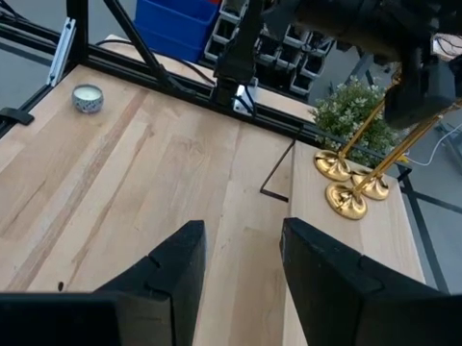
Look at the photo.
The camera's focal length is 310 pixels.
- If this photo were printed on thin paper and held up to a light, would the candle look to the left or right of the plant when seen from the back?
- right
- Were the candle swapped with the plant, would the candle move toward the right side of the frame?
- yes
